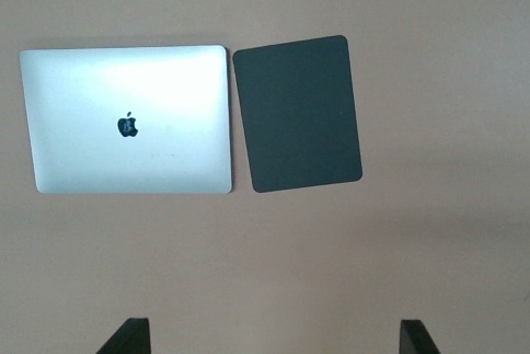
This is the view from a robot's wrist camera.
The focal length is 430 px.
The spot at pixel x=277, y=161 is 0.0 inches above the tabletop.
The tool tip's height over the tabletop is 18.5 inches.
